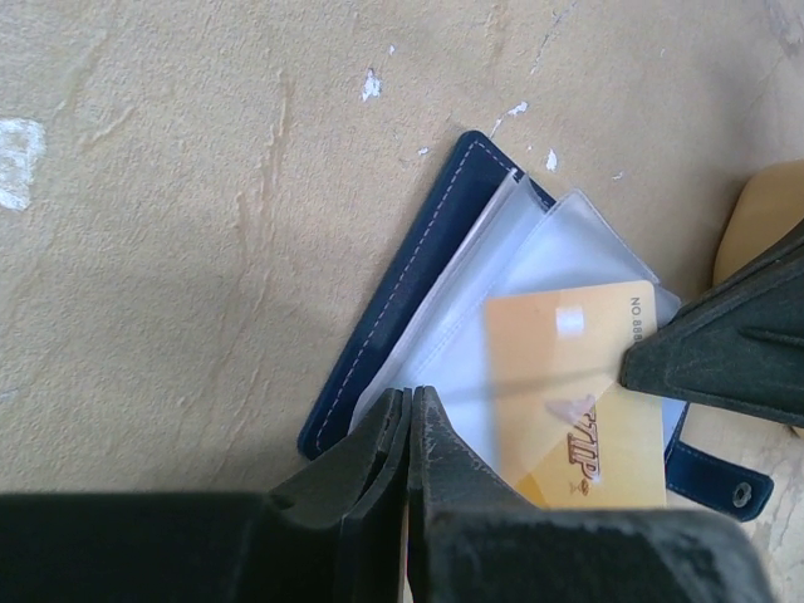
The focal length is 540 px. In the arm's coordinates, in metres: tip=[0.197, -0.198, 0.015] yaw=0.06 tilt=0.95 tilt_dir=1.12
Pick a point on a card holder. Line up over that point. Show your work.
Card holder: pixel (476, 168)
Where the gripper would land: (392, 392)
Gap right in the picture: about 0.025 m
Gap up in the picture: about 0.066 m
Picture right, in the arm's axes = (cos(yaw), sin(yaw)) = (cos(0.06), sin(0.06)) = (0.998, 0.060)
Picture up, in the arm's axes = (-sin(yaw), cos(yaw)) = (-0.060, 0.998)
Move = gap right * picture right + gap up * picture up = 0.025 * (0.998, 0.060) + 0.066 * (-0.060, 0.998) = (0.021, 0.067) m
Goal = tip + move = (0.197, -0.198) + (0.021, 0.067) = (0.218, -0.131) m
Length of the move = sqrt(0.021^2 + 0.067^2) = 0.070 m
Lined up to begin with (within 0.02 m)? 0.070 >= 0.02, so no
